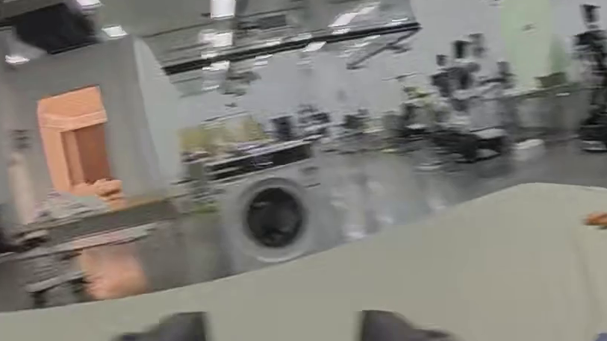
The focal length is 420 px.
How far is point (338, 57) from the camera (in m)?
9.434
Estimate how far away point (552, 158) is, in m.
4.059
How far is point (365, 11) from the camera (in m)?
9.546
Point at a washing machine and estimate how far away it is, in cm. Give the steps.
Pixel: (275, 210)
Edges: (221, 224), (327, 193)
Size in the image = √((327 − 221)² + (224 − 193)²) = 110 px
True size ≈ 63.2 cm
Depth = focal length × true size ÷ size in the image = 420 × 63.2 ÷ 110 = 241.3 cm
